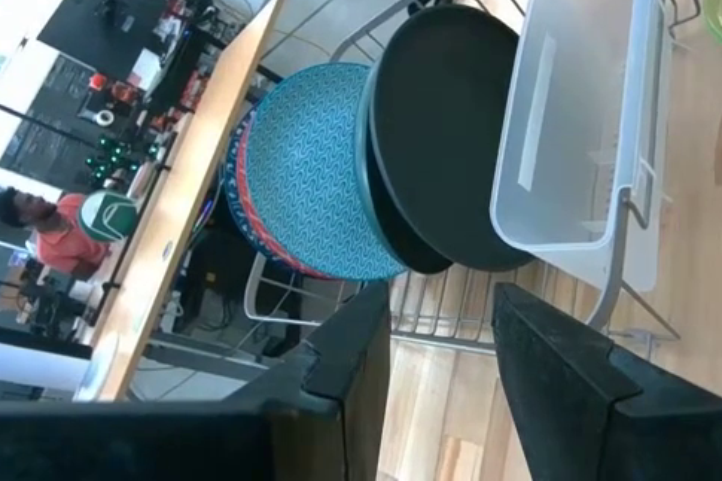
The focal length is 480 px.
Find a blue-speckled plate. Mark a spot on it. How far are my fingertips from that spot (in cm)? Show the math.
Where the fingertips would meet: pixel (443, 301), depth ≈ 11.0 cm
Blue-speckled plate: pixel (299, 145), depth ≈ 44.9 cm
Ahead = object depth − fingertip depth = 44.9 − 11.0 = 33.9 cm
Right of the fingertips ≈ -10.2 cm
Down from the fingertips ≈ -8.6 cm
Total distance = √(ahead² + right² + down²) = √(33.9² + (-10.2)² + (-8.6)²) = 36.4 cm
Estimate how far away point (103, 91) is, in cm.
282.7
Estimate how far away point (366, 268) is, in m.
0.441
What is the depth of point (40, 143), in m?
2.651
